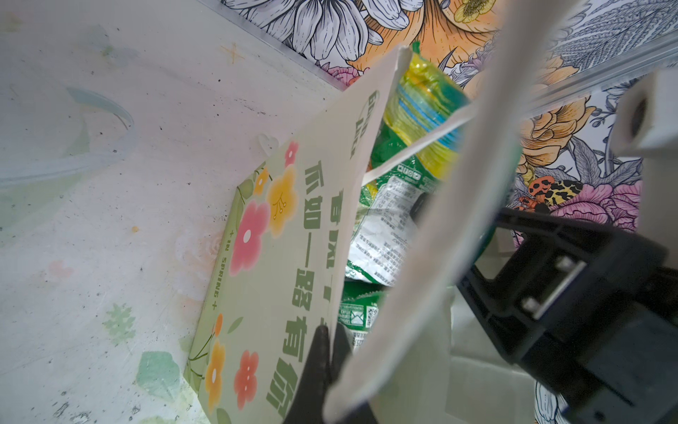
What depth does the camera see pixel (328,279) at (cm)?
9.7
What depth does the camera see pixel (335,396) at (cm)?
6.3
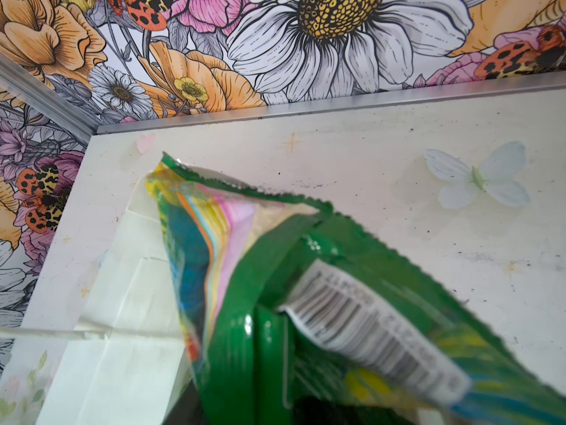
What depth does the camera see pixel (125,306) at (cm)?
10.8
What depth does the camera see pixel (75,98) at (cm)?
52.2
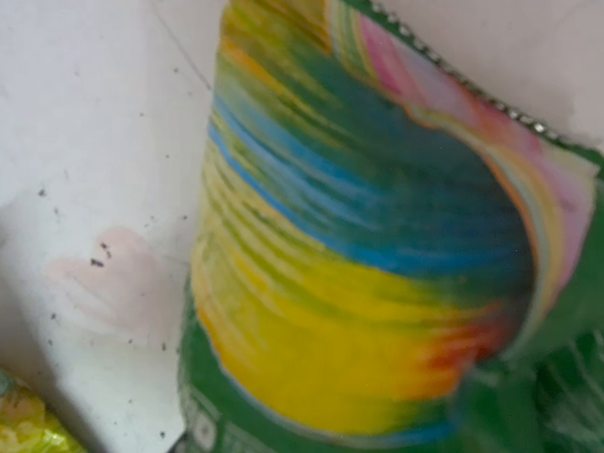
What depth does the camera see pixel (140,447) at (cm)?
15.3
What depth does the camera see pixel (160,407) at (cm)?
14.4
